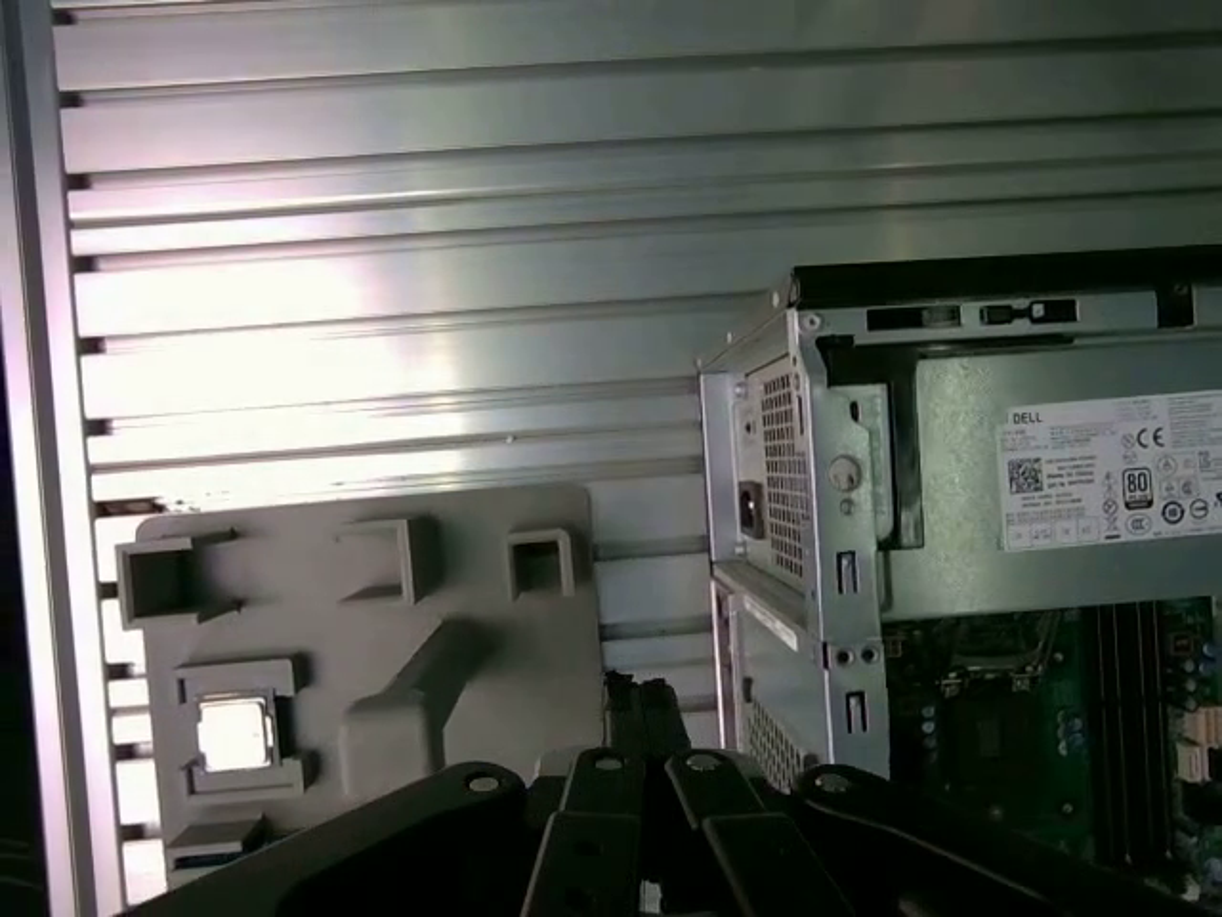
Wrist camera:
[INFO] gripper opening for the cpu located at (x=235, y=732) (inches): 1.4
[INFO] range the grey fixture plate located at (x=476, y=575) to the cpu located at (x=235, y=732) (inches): 5.2
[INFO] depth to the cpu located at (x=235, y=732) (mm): 350
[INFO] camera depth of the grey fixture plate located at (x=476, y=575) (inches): 14.5
